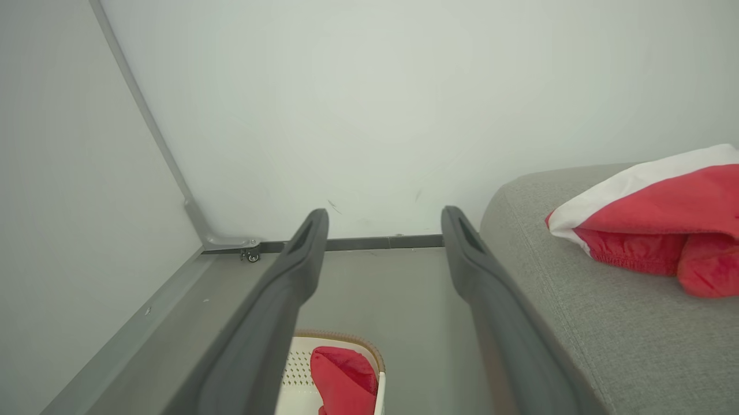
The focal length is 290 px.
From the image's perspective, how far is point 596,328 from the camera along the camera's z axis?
0.804ft

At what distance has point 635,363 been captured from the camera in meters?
0.210

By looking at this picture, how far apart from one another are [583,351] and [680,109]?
69.9 cm

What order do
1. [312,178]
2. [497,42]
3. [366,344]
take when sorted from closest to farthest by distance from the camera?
[366,344] < [497,42] < [312,178]

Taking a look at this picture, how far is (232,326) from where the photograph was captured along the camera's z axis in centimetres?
6.6

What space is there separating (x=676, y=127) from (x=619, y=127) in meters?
0.124

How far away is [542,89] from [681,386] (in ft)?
2.010

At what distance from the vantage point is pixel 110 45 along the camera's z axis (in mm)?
733

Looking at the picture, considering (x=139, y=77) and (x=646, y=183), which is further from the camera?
(x=139, y=77)

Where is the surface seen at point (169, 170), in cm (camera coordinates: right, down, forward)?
(-62.4, -11.7, 89.2)

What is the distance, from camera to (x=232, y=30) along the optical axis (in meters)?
0.681

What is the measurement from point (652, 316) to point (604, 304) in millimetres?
34

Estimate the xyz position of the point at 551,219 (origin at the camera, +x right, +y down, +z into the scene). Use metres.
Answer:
(0.193, 0.013, 0.299)

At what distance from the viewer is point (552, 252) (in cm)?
33.1

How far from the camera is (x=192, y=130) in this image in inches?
33.20

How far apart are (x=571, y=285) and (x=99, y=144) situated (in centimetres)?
99.9

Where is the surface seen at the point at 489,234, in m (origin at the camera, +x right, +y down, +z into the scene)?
(0.209, 0.047, 0.493)

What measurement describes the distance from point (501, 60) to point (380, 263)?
61.9 cm

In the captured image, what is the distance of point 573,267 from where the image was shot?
30.1cm

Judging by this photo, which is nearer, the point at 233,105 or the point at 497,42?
the point at 497,42

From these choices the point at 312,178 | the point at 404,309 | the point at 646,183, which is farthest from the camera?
the point at 312,178

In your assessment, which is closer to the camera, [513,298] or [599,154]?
[513,298]

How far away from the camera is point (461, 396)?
52.9 cm
